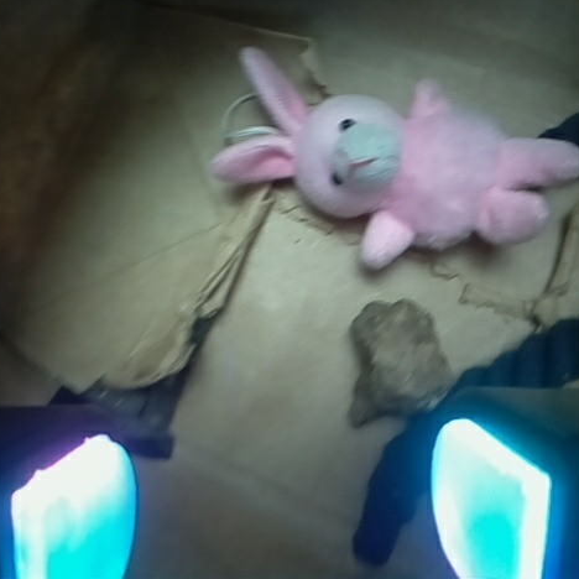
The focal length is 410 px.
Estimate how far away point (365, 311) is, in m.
0.131
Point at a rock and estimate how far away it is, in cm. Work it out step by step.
Pixel: (406, 377)
Edges: (380, 302), (405, 414)
Size in the image = √((405 - 380)² + (414 - 302)²) = 115 px
True size ≈ 3.5 cm
Depth = focal length × true size / size in the image = 410 × 3.5 / 115 = 12.5 cm
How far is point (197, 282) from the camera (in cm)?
14.9
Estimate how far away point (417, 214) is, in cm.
12.0
